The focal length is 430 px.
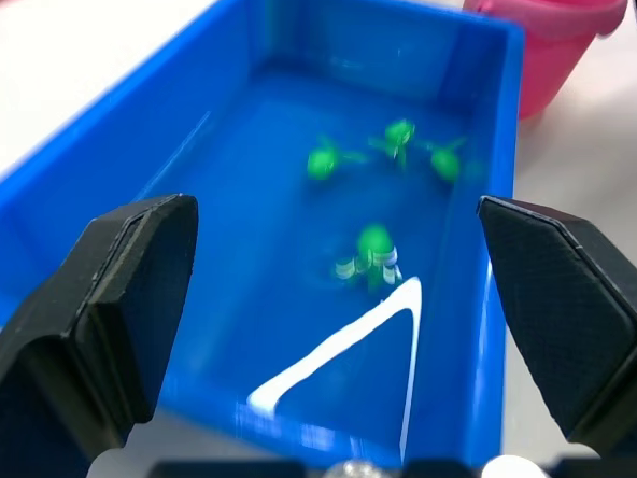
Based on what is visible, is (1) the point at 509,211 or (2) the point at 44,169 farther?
(2) the point at 44,169

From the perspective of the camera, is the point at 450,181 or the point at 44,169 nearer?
the point at 44,169

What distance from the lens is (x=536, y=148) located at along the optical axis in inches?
12.66

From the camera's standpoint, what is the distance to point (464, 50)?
28.8 centimetres

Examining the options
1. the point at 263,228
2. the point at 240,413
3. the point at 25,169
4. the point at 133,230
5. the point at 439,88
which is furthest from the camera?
the point at 439,88

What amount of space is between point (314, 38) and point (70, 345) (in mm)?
310

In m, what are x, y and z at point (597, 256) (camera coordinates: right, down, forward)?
(0.043, 0.003, 0.065)

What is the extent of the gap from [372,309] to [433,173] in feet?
0.368

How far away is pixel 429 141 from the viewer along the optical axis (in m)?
0.294

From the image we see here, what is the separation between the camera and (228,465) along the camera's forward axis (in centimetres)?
4.8

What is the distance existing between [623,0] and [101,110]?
0.346 m

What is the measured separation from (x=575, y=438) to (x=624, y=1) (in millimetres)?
341

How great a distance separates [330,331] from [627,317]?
0.157 meters

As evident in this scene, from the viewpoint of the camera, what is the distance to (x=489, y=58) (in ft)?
0.941

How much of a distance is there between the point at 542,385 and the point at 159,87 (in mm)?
226

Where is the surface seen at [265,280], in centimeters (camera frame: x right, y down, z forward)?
(-2.8, 2.1, 22.1)

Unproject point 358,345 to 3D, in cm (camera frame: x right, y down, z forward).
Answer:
(1.9, 5.0, 20.2)

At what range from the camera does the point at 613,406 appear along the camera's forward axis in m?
0.062

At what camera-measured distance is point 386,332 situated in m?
0.206

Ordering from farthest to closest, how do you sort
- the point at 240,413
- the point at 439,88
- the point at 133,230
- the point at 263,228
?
the point at 439,88, the point at 263,228, the point at 240,413, the point at 133,230

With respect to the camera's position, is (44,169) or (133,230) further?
(44,169)

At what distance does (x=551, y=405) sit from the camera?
7.3 cm

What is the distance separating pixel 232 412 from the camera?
0.118m
